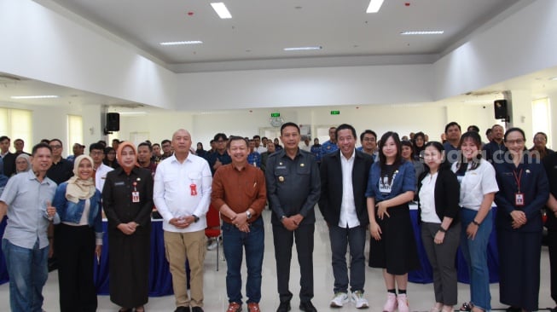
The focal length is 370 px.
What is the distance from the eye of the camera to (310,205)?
121 inches

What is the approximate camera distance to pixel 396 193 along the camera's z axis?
302cm

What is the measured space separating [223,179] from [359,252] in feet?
4.45

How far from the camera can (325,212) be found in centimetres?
330

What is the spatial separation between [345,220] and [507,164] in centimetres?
138

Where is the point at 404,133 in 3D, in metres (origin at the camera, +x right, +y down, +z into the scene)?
(5.02, -0.90, 14.60)

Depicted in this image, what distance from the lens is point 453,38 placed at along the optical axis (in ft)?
34.1

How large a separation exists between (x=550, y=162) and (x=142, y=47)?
10.2 m

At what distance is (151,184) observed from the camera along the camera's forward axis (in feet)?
10.5

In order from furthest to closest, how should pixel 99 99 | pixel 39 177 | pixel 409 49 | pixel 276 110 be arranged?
pixel 276 110, pixel 409 49, pixel 99 99, pixel 39 177

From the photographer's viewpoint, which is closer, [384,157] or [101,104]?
[384,157]

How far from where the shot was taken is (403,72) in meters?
11.7

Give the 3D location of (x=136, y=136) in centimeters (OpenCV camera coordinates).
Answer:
(-604, -82, 1564)

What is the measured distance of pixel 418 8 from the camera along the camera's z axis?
7969 mm

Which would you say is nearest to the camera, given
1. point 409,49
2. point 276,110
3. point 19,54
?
point 19,54

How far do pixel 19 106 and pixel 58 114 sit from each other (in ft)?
5.70

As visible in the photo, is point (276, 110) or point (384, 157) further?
point (276, 110)

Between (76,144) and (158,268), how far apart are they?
405cm

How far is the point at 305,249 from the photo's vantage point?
124 inches

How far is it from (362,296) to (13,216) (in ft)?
9.60

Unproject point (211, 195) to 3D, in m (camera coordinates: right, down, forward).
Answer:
(-0.58, 0.34, 3.17)

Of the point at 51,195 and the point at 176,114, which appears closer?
the point at 51,195

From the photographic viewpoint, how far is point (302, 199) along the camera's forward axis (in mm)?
3113
